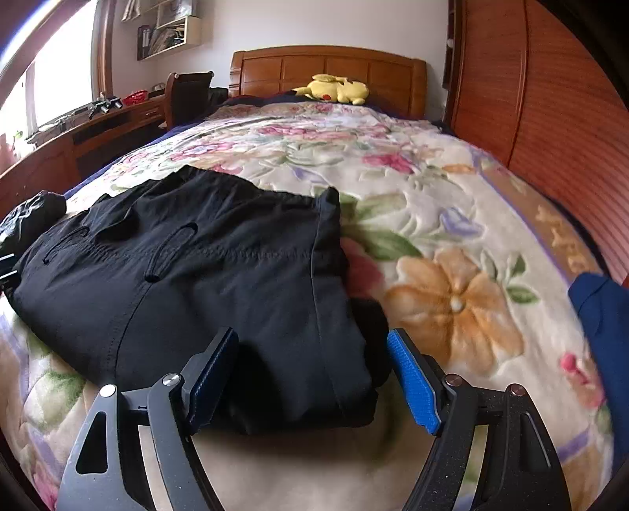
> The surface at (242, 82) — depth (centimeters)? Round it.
about 134 cm
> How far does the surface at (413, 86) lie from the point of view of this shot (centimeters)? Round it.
about 119 cm
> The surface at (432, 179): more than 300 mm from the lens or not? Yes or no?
yes
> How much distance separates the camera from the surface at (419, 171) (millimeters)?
about 462 mm
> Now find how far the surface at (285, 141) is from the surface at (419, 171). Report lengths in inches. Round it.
about 14 in
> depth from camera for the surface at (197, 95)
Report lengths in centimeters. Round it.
about 107 cm
